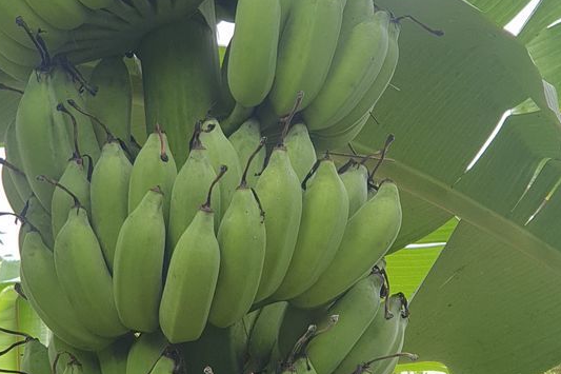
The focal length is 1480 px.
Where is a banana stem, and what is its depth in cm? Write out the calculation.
Location: (180, 79)
Edge pixels: (179, 166), (184, 20)
Apparent size = √((184 - 179)² + (166 - 20)²) = 146 px
Physical size ≈ 12.0 cm
Distance from the camera = focal length · physical size / apparent size = 1480 · 12.0 / 146 = 121.6 cm
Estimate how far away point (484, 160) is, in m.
1.692
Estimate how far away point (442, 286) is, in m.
1.706
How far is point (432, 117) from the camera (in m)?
1.656
